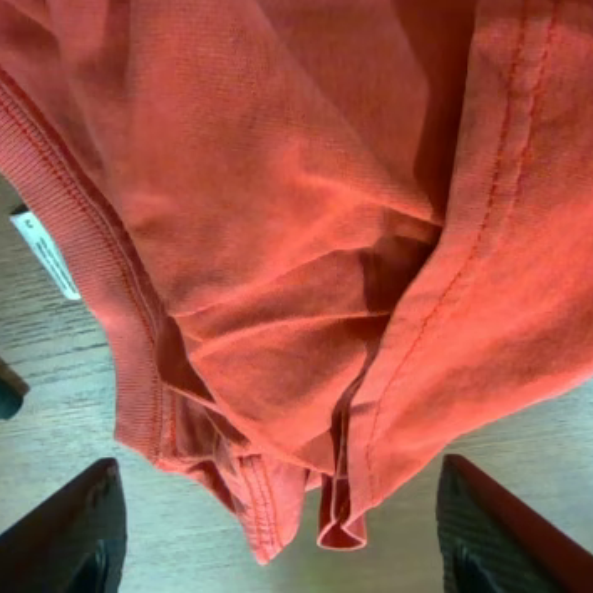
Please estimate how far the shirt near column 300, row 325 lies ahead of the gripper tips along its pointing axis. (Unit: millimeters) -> 58 mm
